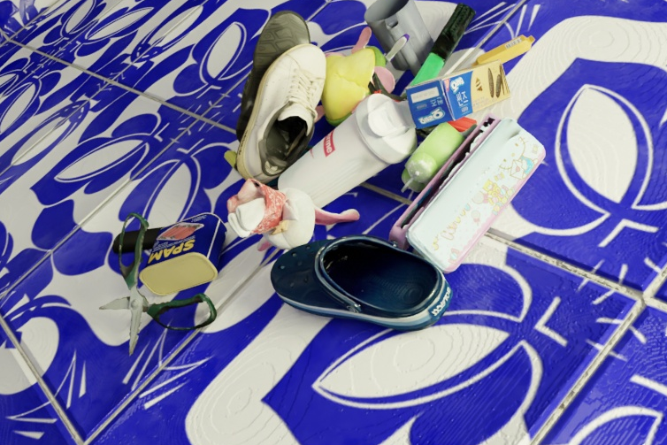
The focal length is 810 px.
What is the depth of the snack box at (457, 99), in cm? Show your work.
Edges: (409, 111), (506, 80)
Real size ≈ 13.4 cm
Size in pixels = √((506 − 409)² + (111 − 80)²) = 102 px
Depth = focal length × real size ÷ size in pixels = 810 × 13.4 ÷ 102 = 106.4 cm
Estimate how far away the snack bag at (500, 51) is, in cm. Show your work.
Edges: (473, 66), (532, 36)
Real size ≈ 9.9 cm
Size in pixels = √((532 − 473)² + (66 − 36)²) = 66 px
Depth = focal length × real size ÷ size in pixels = 810 × 9.9 ÷ 66 = 121.5 cm
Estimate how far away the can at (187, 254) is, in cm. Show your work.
Edges: (139, 270), (218, 269)
Real size ≈ 11.5 cm
Size in pixels = √((218 − 139)² + (270 − 269)²) = 79 px
Depth = focal length × real size ÷ size in pixels = 810 × 11.5 ÷ 79 = 117.9 cm
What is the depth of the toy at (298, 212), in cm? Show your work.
Edges: (235, 194), (355, 221)
Real size ≈ 15.9 cm
Size in pixels = √((355 − 235)² + (221 − 194)²) = 123 px
Depth = focal length × real size ÷ size in pixels = 810 × 15.9 ÷ 123 = 104.7 cm
